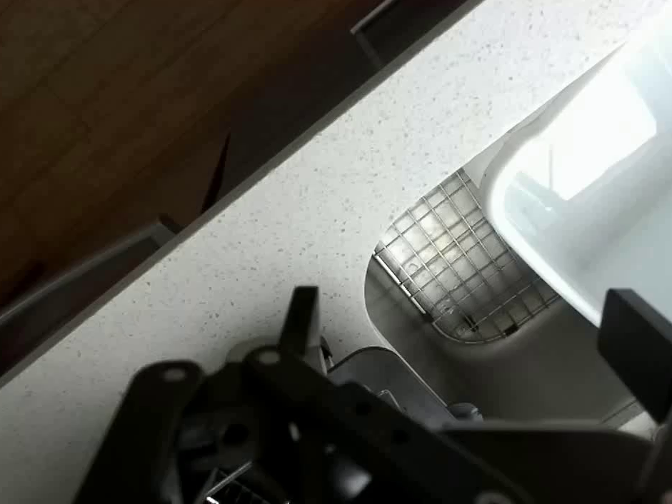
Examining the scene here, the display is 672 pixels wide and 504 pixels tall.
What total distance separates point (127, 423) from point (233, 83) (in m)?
1.260

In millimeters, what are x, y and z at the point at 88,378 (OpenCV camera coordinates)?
(-216, 111, 470)

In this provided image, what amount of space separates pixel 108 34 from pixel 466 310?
985mm

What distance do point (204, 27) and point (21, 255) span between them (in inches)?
28.90

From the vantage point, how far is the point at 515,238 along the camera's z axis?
0.515m

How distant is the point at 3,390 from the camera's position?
0.462 meters

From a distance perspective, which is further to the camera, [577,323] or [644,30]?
[577,323]

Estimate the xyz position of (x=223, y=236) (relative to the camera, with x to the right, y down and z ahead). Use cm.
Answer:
(-9.2, -1.3, 43.3)

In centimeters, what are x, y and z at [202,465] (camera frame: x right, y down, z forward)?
(-2.8, 4.6, 11.3)

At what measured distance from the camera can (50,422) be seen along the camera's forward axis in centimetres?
48.3

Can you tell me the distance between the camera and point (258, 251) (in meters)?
0.444

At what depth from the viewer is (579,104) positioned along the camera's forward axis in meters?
0.453

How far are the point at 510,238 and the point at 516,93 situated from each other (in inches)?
5.99

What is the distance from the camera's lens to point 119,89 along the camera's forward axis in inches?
48.59

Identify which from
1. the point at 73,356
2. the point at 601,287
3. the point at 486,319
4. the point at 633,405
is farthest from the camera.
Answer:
the point at 486,319

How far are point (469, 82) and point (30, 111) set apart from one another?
45.61 inches

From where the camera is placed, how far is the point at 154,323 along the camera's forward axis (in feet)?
1.497

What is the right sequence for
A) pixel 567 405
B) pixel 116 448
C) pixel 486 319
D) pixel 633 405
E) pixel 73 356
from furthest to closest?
pixel 486 319, pixel 567 405, pixel 633 405, pixel 73 356, pixel 116 448

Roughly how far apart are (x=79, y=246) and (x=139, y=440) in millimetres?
1426

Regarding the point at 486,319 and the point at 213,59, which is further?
the point at 213,59

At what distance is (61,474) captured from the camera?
50.9 cm

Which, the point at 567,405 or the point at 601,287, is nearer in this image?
the point at 567,405

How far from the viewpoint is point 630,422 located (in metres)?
0.607
